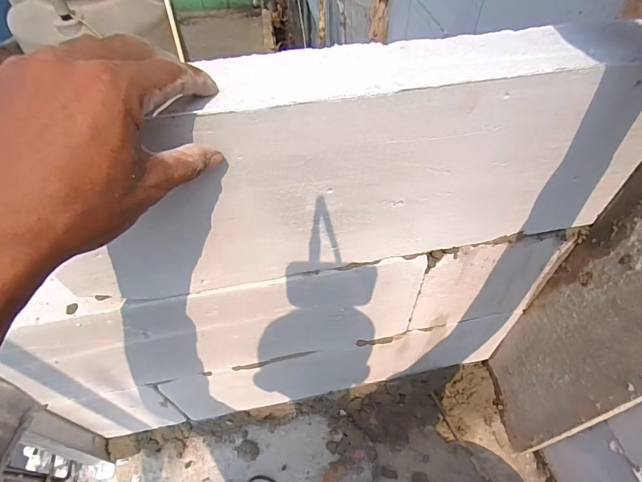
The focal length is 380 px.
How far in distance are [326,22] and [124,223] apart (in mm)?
1741

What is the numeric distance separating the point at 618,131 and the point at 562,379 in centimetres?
36.8

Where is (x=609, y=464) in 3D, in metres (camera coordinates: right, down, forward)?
(0.402, 0.312, 0.489)

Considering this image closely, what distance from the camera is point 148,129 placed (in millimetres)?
272

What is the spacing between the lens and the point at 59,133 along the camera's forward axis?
7.14 inches

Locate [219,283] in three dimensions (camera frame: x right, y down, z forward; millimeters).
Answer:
(-107, 47, 410)

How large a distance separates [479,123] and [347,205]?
0.128m

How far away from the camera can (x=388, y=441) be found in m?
0.709

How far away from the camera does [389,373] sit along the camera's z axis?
0.705 meters

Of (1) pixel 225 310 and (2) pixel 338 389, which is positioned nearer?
(1) pixel 225 310

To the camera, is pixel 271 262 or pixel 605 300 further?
pixel 605 300

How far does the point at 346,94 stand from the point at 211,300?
269mm

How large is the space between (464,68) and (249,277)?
277 millimetres

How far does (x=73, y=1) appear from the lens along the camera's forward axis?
1.925 meters

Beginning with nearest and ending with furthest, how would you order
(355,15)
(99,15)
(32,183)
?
1. (32,183)
2. (355,15)
3. (99,15)

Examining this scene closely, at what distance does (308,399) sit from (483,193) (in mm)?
534

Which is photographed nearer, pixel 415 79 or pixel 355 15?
pixel 415 79

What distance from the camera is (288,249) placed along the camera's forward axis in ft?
1.258

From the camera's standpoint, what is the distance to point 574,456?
556 millimetres

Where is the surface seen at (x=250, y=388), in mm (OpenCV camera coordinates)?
(-118, 251, 634)

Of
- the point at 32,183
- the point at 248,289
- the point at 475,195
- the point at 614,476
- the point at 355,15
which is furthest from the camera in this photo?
the point at 355,15

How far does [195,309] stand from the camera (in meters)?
0.431

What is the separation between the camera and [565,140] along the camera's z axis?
34.3 centimetres
